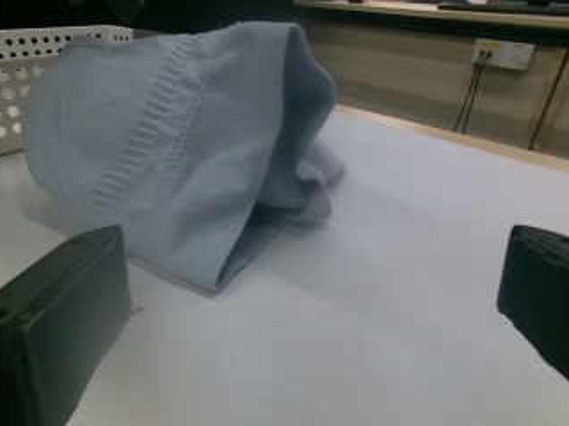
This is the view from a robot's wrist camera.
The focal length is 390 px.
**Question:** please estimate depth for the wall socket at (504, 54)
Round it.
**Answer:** About 124 centimetres.

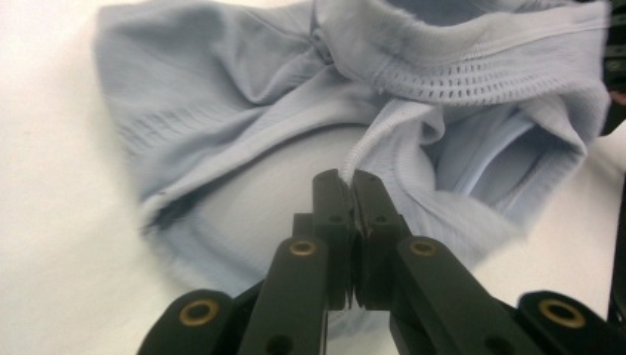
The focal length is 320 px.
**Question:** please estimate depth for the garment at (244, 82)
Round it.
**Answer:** About 17 centimetres.

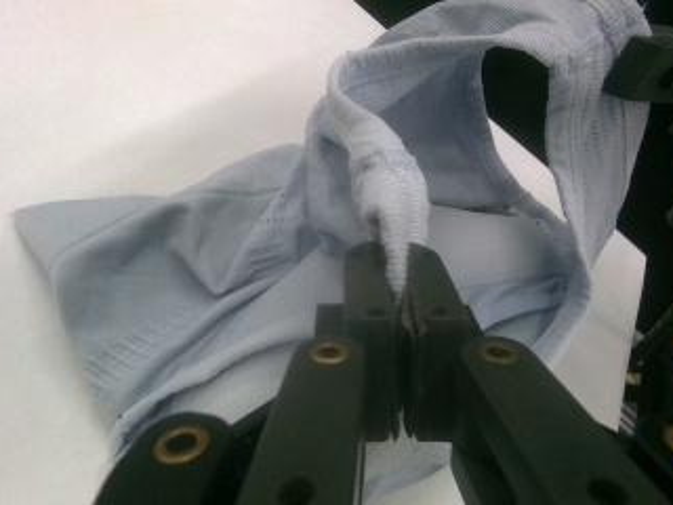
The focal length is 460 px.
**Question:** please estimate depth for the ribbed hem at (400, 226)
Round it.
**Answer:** About 11 centimetres.

